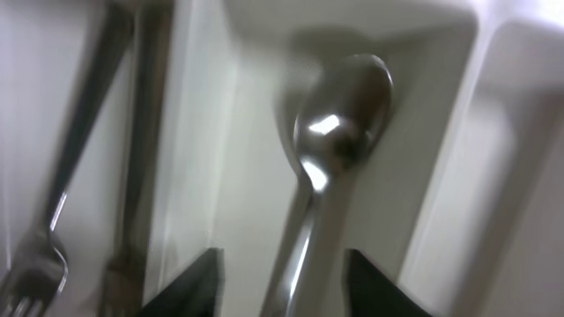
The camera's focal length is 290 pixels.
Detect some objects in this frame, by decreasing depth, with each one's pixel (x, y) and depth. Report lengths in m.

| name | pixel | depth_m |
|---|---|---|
| metal fork | [123, 280] | 0.159 |
| metal fork | [39, 271] | 0.153 |
| metal spoon | [345, 115] | 0.146 |

